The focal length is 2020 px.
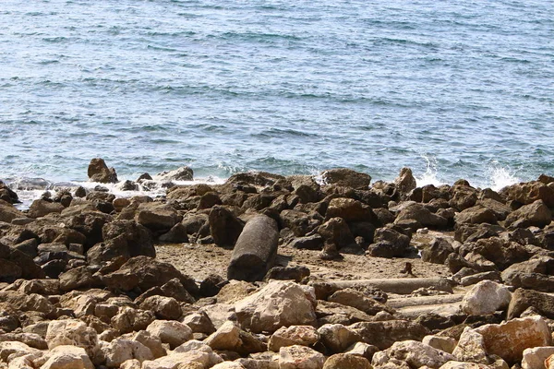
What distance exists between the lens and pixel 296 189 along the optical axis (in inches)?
1303

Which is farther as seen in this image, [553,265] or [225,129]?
[225,129]

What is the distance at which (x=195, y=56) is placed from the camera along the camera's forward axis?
69687 mm

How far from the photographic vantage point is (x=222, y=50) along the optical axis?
72.2 meters

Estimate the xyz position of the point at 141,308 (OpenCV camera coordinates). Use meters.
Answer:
(-1.27, 1.16, 18.95)

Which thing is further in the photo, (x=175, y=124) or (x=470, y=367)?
(x=175, y=124)

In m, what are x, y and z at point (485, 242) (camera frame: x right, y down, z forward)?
(2.76, 0.77, 26.83)

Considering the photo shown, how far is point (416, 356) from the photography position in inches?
615

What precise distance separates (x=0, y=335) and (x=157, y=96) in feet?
137

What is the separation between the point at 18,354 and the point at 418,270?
12.2m

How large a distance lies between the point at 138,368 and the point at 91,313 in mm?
3770

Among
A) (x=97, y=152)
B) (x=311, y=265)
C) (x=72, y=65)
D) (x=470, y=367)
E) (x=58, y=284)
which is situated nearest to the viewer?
(x=470, y=367)

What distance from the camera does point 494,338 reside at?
54.7ft

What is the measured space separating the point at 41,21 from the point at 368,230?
51.7m

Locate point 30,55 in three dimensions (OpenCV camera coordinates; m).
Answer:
(-8.16, -4.26, 66.81)

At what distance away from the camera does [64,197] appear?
113ft

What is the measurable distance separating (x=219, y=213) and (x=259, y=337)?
1159cm

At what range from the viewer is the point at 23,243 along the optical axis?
26.2 meters

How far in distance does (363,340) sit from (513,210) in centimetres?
1690

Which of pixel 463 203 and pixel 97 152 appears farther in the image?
pixel 97 152

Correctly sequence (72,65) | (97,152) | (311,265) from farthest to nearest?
(72,65) > (97,152) > (311,265)

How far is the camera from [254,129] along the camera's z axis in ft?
170

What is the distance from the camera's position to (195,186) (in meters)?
36.2
